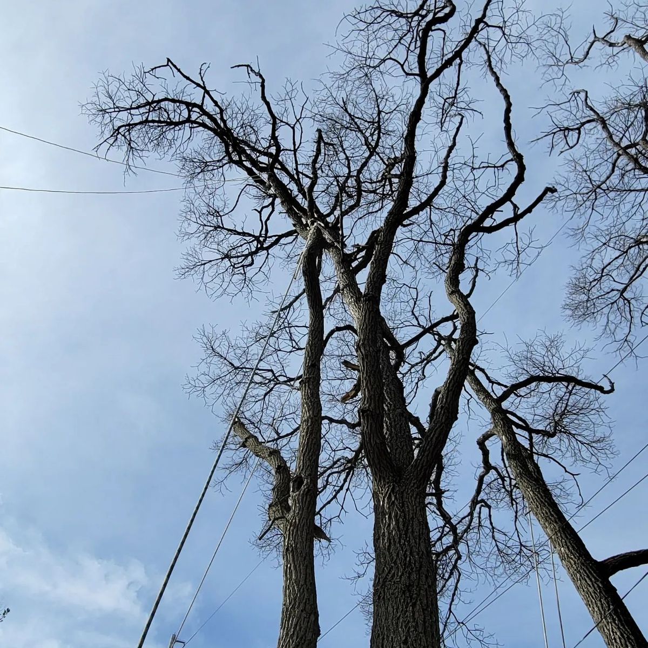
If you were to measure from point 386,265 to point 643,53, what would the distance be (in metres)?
3.78

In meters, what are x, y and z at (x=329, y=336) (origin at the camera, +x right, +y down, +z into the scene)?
(0.05, 0.11, 5.27)

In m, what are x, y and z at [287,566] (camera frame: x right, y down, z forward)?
(-0.20, 1.34, 3.19)

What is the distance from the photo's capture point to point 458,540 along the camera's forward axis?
547cm

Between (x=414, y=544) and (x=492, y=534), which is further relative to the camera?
(x=492, y=534)

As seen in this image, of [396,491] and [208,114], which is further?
[208,114]

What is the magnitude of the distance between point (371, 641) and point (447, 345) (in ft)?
12.5

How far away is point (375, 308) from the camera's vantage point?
4125 mm

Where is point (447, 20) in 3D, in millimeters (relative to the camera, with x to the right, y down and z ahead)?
(1018, -2501, 4738)

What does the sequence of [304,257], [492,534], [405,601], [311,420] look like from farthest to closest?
1. [492,534]
2. [304,257]
3. [311,420]
4. [405,601]

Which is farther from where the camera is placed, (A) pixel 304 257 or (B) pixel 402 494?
(A) pixel 304 257

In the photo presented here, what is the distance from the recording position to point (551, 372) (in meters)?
6.00

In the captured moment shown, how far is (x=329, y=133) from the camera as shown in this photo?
5.65m

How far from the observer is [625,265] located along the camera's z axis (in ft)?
21.1

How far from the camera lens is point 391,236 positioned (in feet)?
15.0

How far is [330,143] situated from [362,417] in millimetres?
3243

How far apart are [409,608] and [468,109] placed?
4.27 metres

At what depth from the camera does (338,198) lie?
16.6 ft

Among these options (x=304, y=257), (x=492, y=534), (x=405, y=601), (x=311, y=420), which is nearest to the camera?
(x=405, y=601)

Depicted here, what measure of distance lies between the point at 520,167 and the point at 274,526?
11.1ft

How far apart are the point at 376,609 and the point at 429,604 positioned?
270 millimetres

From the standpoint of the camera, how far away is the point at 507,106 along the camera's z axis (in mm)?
4531

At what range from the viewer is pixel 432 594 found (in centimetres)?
292
